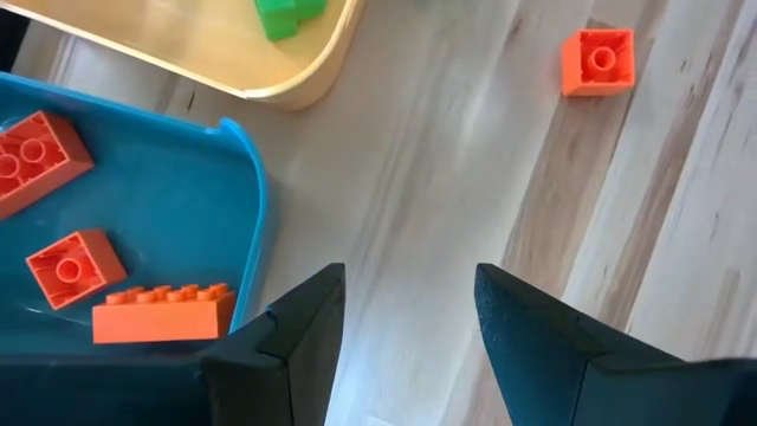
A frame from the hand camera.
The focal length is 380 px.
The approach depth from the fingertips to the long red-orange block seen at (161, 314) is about 71 mm.
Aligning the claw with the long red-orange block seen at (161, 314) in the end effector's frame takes 124 mm to the left and 59 mm down.
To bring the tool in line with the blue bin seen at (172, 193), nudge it left.
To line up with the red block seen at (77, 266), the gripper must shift left.
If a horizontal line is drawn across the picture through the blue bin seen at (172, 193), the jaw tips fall below it.
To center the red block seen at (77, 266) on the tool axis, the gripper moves 182 mm to the left and 44 mm down.
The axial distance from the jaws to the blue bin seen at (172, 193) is 123 mm.
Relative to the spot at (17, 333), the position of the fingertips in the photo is higher.
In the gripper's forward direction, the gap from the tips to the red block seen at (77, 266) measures 94 mm.
